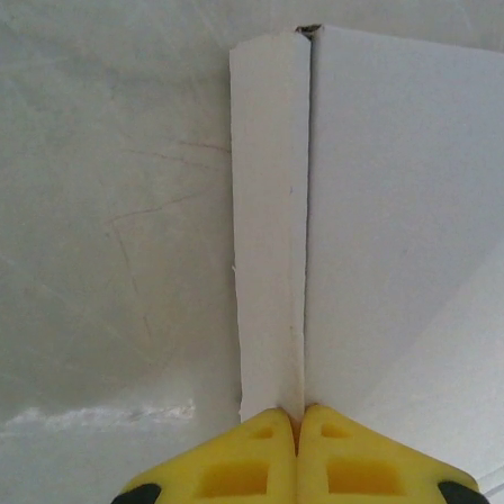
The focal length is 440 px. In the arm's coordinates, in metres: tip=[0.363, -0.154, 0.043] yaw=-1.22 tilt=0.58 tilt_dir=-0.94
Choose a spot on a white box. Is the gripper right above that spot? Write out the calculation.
White box: at (480, 312)
Spot straight below the gripper: (255, 394)
Offset right in the picture ≈ 0.054 m
Offset up in the picture ≈ 0.016 m
Picture right, in the arm's axes = (cos(yaw), sin(yaw)) = (cos(-1.22), sin(-1.22)) = (0.344, -0.939)
Picture up, in the arm's axes = (-sin(yaw), cos(yaw)) = (0.939, 0.344)
Move = offset right × picture right + offset up × picture up = 0.054 × (0.344, -0.939) + 0.016 × (0.939, 0.344) = (0.034, -0.045) m
Target = tip + move = (0.363, -0.154) + (0.034, -0.045) = (0.397, -0.199) m
Length of the move = √(0.034² + (-0.045)²) = 0.056 m
Lined up (within 0.02 m)? 0.056 ≥ 0.02, so no
